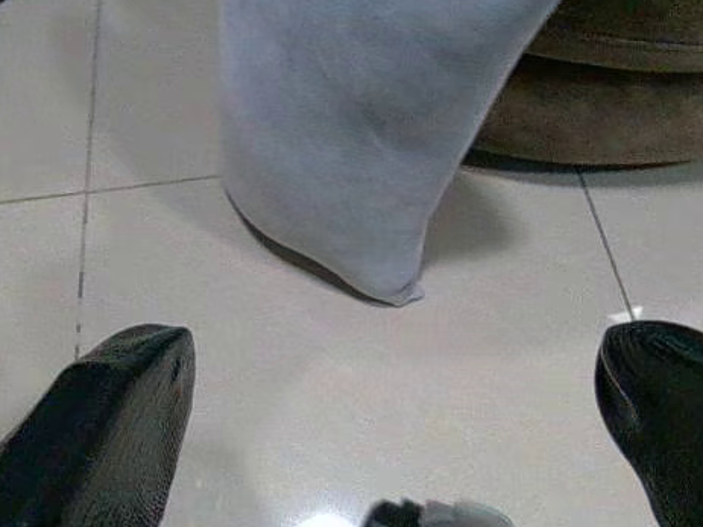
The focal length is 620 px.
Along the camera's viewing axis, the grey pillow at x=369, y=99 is 0.412 m out.
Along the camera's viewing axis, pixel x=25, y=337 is 0.635 m out.
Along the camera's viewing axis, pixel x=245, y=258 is 0.663 m out.
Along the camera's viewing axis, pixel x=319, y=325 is 0.623 m out.
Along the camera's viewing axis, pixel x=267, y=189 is 0.532 m out.
